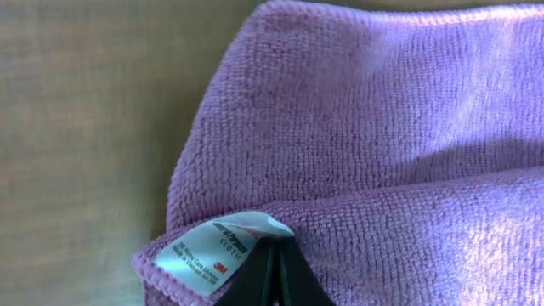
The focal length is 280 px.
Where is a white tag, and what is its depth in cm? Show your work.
Pixel: (202, 257)
Edge pixels: (176, 278), (266, 214)
Size in pixels = sqrt((266 - 176)**2 + (278 - 214)**2) = 110 px
True size ~ 3.4 cm
Depth = focal length * true size / size in pixels = 280 * 3.4 / 110 = 8.7 cm
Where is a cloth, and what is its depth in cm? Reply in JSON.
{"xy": [367, 137], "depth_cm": 10.2}
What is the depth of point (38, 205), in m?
0.090
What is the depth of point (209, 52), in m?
0.095
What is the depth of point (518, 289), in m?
0.103
